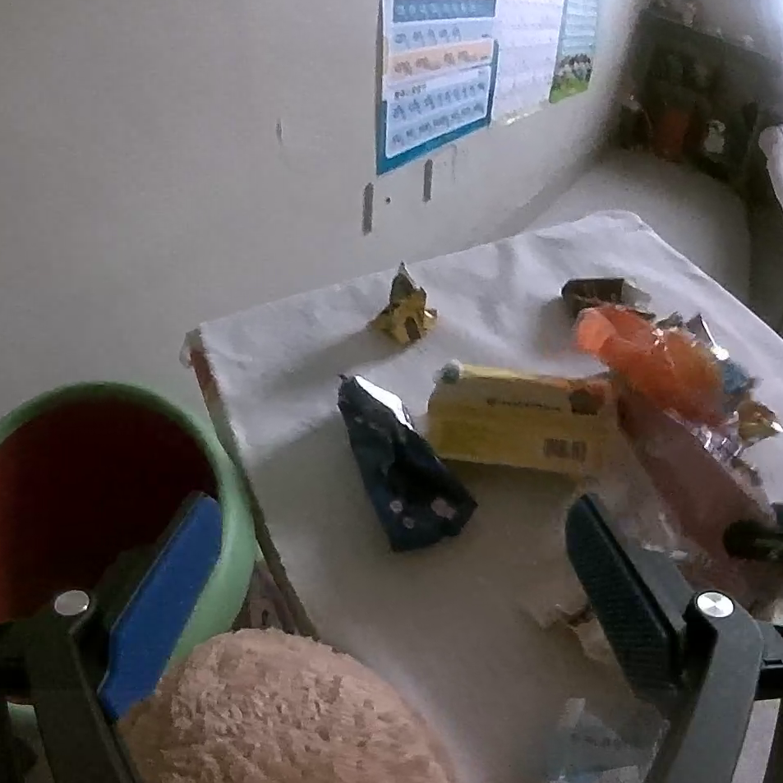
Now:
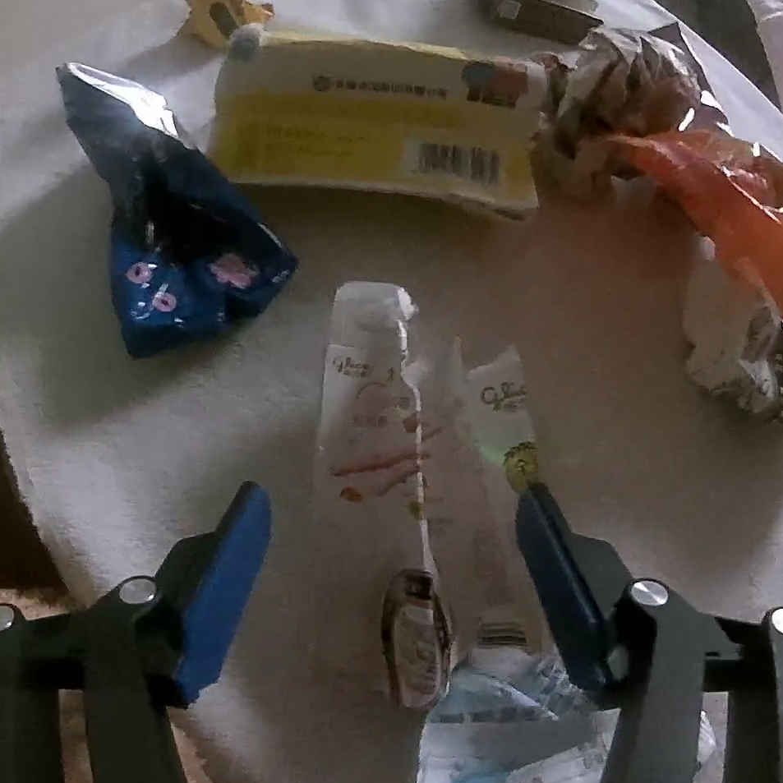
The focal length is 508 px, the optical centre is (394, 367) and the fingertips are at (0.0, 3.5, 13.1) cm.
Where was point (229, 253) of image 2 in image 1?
[439, 498]
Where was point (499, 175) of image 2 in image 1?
[587, 456]
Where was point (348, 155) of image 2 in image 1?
[505, 445]
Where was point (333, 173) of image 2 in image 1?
[497, 456]
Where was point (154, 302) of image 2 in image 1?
[403, 523]
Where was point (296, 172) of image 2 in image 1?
[476, 454]
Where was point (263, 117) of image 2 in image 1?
[456, 418]
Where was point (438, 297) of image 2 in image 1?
[552, 526]
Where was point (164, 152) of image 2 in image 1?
[405, 437]
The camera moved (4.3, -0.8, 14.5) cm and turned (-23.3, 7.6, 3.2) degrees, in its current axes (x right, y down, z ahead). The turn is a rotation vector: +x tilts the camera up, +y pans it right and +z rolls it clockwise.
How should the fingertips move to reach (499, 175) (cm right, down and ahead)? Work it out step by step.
Same point in image 1: (587, 456)
Lens distortion: too large to triangulate
Depth by eye: about 17.5 cm
Right of the camera: about 3.9 cm
Down from the camera: about -7.1 cm
From the fingertips = (right, down, depth) - fingertips = (3.9, -7.1, 17.5) - (0.0, 3.5, 13.1) = (3.9, -10.6, 4.4) cm
Is that point where the fingertips would close? no
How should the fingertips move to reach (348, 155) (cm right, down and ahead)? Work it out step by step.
Same point in image 1: (505, 445)
Lens distortion: too large to triangulate
Depth by eye: about 17.1 cm
Right of the camera: about -1.7 cm
Down from the camera: about -7.6 cm
From the fingertips = (right, down, depth) - fingertips = (-1.7, -7.6, 17.1) - (0.0, 3.5, 13.1) = (-1.7, -11.1, 4.0) cm
Is that point where the fingertips would close? no
